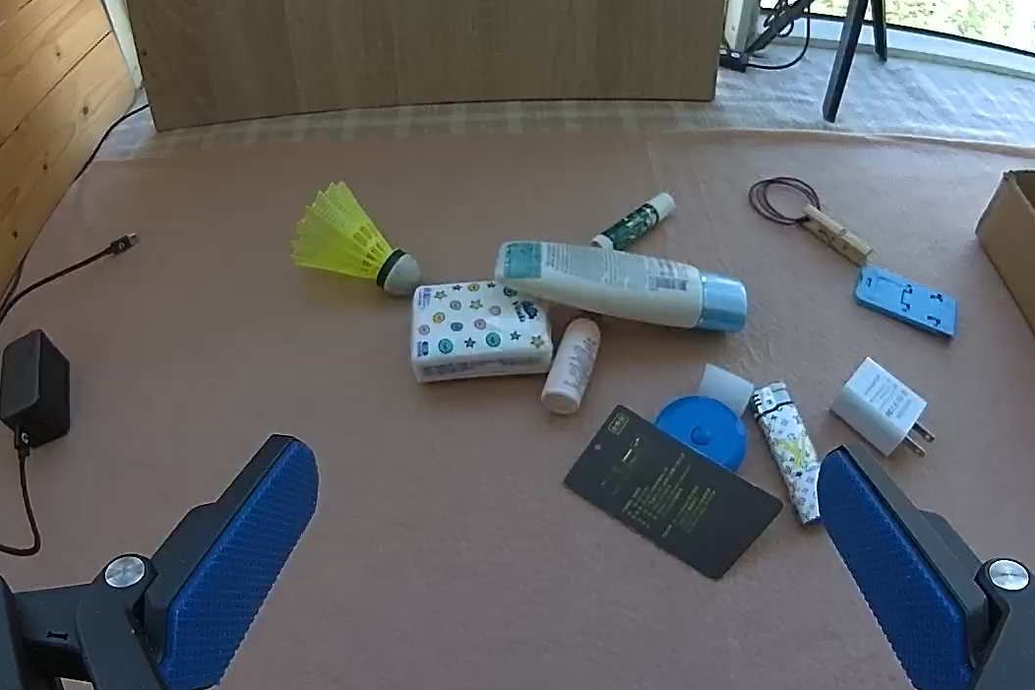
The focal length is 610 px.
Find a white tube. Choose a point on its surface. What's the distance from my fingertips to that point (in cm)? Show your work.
Where the fingertips would meet: pixel (567, 419), depth ≈ 13.1 cm
White tube: pixel (606, 282), depth ≈ 32.5 cm
Ahead = object depth - fingertip depth = 32.5 - 13.1 = 19.4 cm
Right of the fingertips ≈ 2.1 cm
Down from the fingertips ≈ -2.4 cm
Straight-line distance = √(ahead² + right² + down²) = √(19.4² + 2.1² + (-2.4)²) = 19.7 cm
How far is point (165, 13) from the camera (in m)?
0.433
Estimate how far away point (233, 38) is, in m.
0.459
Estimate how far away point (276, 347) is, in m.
0.337
